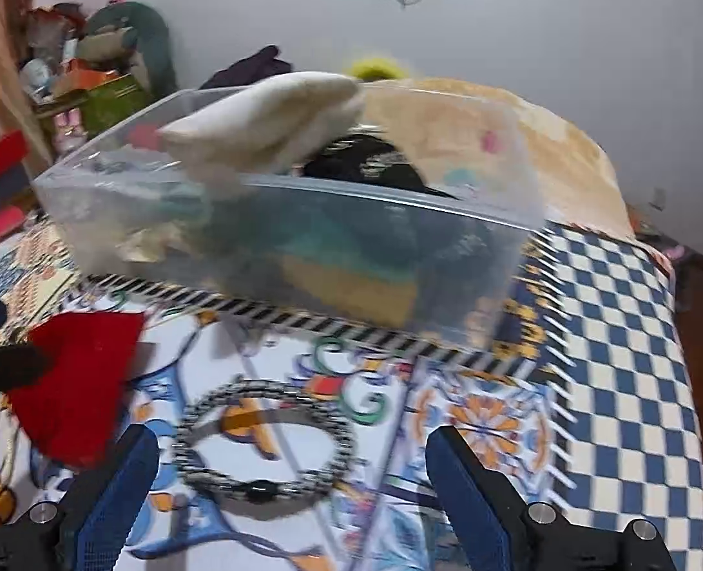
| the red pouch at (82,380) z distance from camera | 0.143 meters |
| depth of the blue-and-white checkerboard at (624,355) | 0.172 meters |
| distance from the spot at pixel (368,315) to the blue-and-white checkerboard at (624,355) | 0.139 meters |
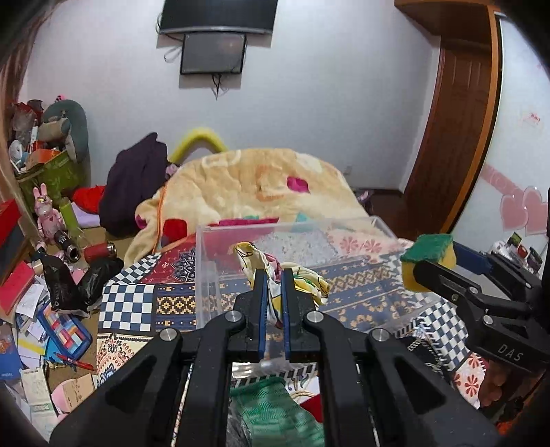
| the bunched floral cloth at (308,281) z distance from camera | 0.147 meters |
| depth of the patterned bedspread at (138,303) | 0.215 meters |
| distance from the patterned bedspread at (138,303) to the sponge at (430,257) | 0.313 meters |
